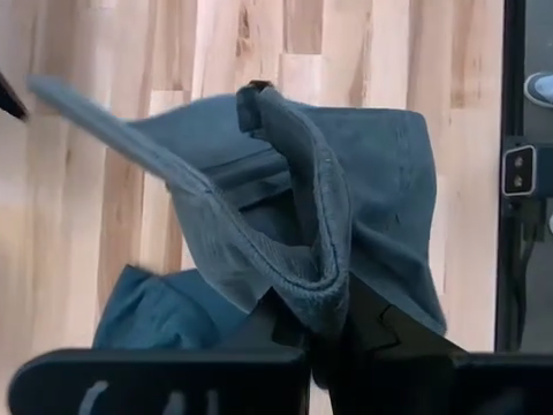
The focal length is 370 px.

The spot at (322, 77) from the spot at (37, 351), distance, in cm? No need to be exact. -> 41 cm
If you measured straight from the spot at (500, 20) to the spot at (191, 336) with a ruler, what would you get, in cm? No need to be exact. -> 43 cm
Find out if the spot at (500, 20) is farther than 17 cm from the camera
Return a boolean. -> True
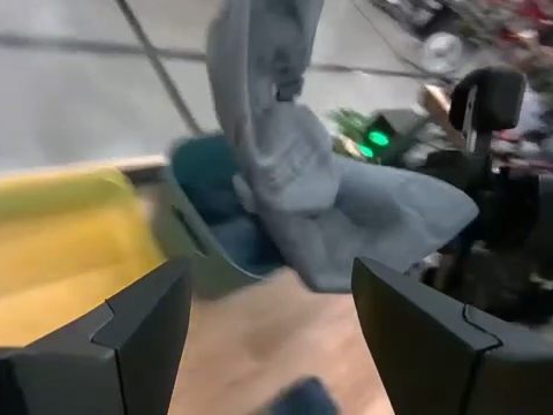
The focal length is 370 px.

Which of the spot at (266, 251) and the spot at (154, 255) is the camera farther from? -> The spot at (266, 251)
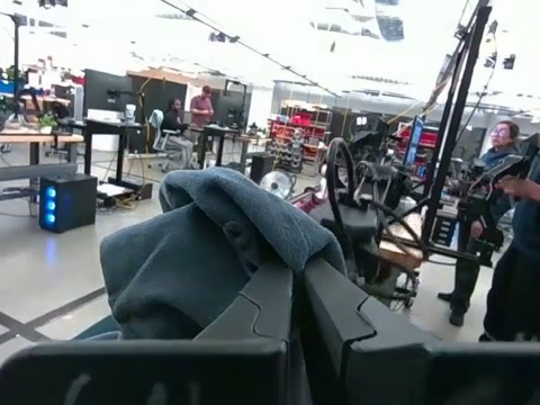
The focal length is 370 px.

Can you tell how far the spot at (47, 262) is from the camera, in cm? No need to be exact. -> 275 cm
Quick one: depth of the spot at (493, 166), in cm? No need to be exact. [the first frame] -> 37 cm
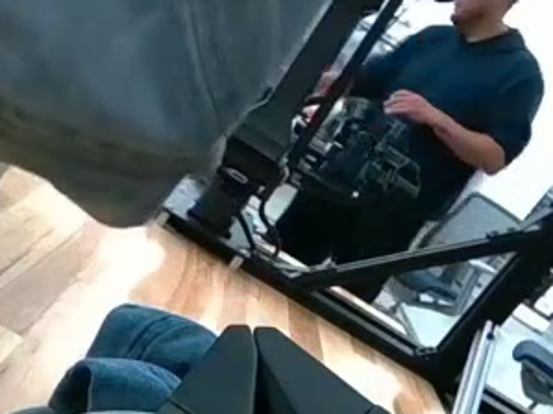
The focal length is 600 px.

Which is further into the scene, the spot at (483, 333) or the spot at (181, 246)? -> The spot at (483, 333)
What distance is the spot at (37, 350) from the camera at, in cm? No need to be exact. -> 35 cm
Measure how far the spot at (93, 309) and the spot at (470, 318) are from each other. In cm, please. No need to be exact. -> 54 cm
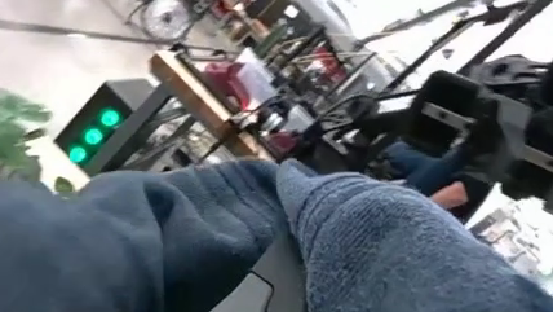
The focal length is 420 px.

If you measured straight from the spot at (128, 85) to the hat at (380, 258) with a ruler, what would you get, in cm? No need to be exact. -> 210 cm
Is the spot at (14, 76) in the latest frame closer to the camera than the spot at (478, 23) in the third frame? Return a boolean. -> False
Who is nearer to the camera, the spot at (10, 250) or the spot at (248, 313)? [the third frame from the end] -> The spot at (248, 313)
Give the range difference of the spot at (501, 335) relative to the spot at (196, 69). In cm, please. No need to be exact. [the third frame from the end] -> -369 cm
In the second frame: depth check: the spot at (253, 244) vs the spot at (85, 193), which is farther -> The spot at (253, 244)
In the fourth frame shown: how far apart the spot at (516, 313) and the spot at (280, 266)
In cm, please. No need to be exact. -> 34 cm
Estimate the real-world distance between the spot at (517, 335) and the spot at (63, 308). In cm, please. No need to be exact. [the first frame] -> 46 cm
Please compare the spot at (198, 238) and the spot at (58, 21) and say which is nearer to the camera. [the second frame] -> The spot at (198, 238)
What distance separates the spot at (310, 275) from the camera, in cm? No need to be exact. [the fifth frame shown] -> 7 cm
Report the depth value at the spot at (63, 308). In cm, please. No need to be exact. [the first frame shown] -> 39 cm
